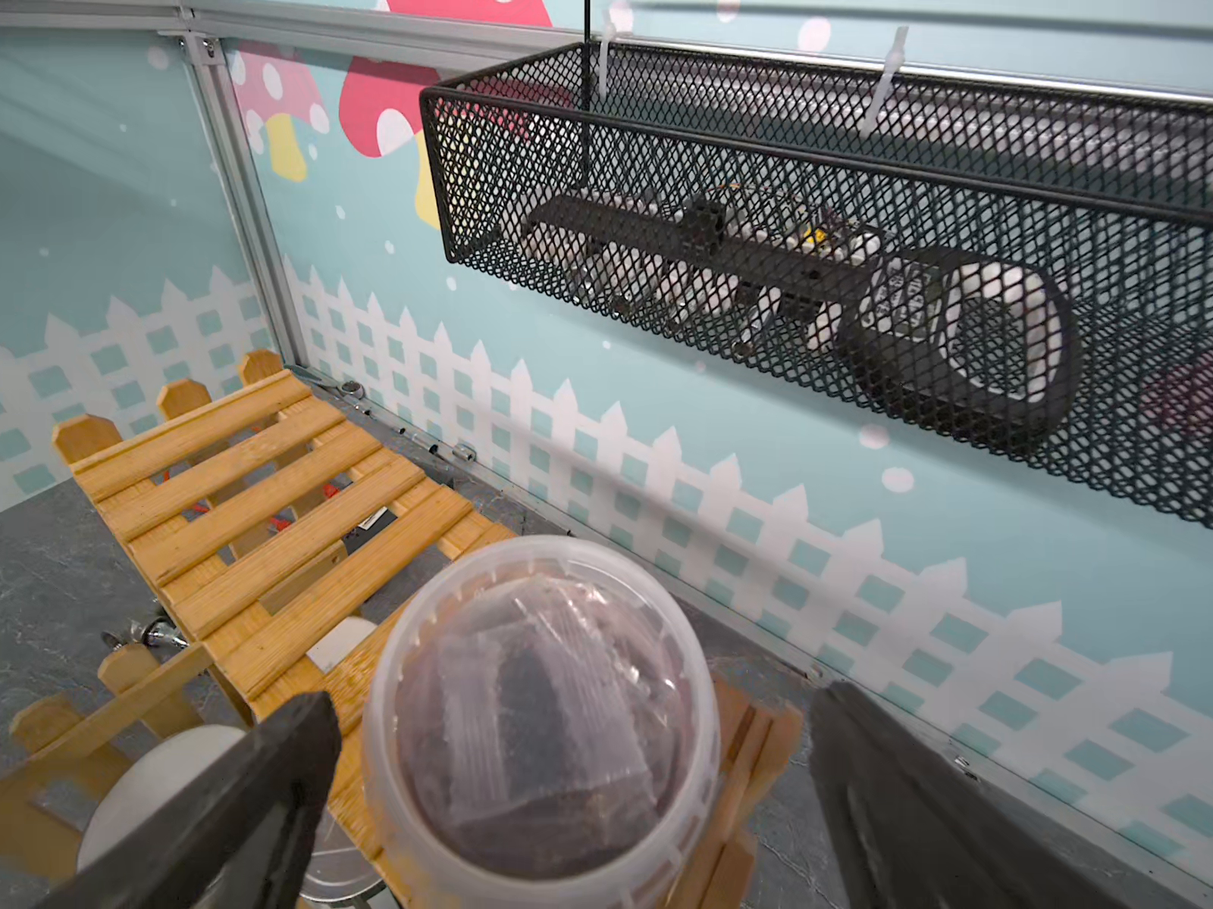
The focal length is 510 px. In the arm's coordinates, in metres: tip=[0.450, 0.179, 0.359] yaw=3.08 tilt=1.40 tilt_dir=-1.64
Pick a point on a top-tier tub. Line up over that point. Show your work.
Top-tier tub: at (540, 707)
Spot straight below the gripper: (573, 737)
Error right in the picture ≈ -0.007 m
Error up in the picture ≈ 0.005 m
Picture right, in the arm's axes = (cos(yaw), sin(yaw)) = (cos(3.08), sin(3.08)) = (-0.998, 0.062)
Picture up, in the arm's axes = (-sin(yaw), cos(yaw)) = (-0.062, -0.998)
Move = error right * picture right + error up * picture up = -0.007 * (-0.998, 0.062) + 0.005 * (-0.062, -0.998) = (0.007, -0.005) m
New position = tip + move = (0.450, 0.179) + (0.007, -0.005) = (0.457, 0.174) m
Distance to move = sqrt(0.007^2 + (-0.005)^2) = 0.009 m
Lined up before moving (within 0.02 m)? 0.009 < 0.02, so yes
